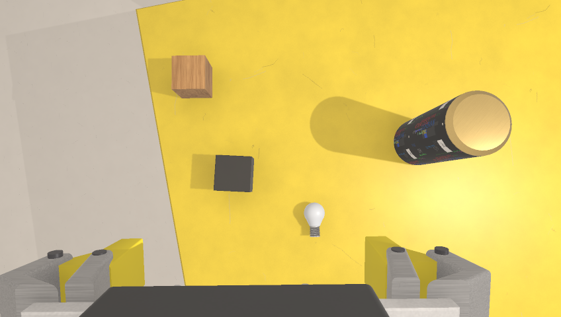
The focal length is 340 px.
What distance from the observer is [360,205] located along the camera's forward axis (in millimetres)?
398

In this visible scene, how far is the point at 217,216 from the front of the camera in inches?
15.63

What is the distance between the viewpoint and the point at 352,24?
0.415m

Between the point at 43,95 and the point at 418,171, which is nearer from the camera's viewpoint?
the point at 418,171

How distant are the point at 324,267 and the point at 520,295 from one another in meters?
0.225

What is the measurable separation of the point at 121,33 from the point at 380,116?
959 millimetres

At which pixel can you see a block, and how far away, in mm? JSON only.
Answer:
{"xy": [233, 173], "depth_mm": 365}

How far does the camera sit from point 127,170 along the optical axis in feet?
3.381

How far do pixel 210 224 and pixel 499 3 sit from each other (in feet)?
1.432

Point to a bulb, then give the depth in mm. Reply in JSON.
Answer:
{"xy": [314, 218], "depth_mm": 375}

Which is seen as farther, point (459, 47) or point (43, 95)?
point (43, 95)

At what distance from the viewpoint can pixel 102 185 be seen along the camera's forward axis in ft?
3.369

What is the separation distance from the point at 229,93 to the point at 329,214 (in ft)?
0.609

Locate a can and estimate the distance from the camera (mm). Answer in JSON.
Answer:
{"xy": [455, 130], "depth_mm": 269}

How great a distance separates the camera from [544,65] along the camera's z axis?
0.411 meters

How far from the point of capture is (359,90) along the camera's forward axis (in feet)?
1.340

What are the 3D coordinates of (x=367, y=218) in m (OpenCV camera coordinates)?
(0.101, 0.069, 0.397)

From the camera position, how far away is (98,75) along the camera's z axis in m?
1.053

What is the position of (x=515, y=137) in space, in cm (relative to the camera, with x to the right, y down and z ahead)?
(27.6, -2.5, 40.4)
